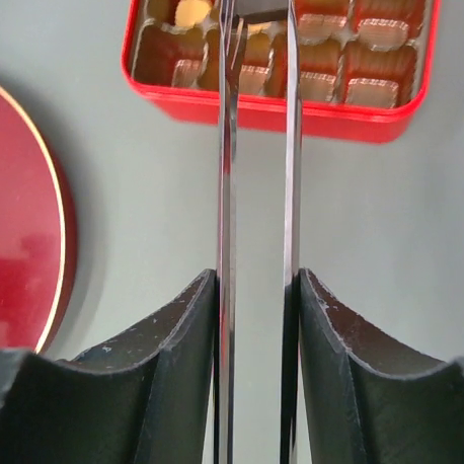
Given the gripper's current pointing direction, how far ahead of the fingertips is the round red plate at column 7, row 220? Round it.
about 0.12 m
How far should the hand move laterally to line up with the round red plate at column 7, row 220? Round it.
left: 0.20 m
